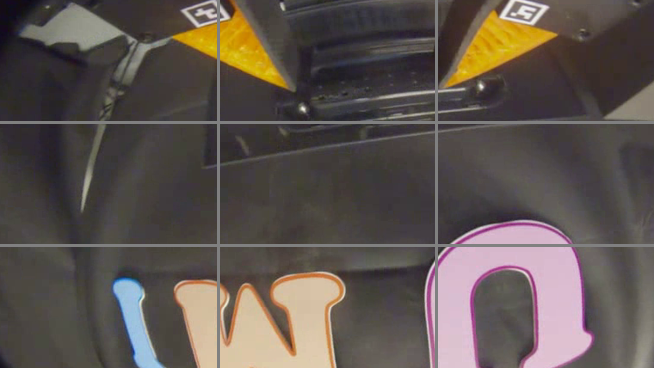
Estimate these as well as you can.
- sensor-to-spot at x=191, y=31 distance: 0.08 m
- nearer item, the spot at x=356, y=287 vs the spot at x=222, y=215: The spot at x=356, y=287
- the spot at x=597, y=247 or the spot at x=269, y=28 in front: The spot at x=269, y=28
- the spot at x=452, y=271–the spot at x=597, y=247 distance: 0.26 m
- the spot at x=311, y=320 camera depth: 0.35 m
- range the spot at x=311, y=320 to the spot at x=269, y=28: 0.38 m
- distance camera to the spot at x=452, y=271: 0.33 m
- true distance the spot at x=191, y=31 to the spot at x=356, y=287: 0.36 m
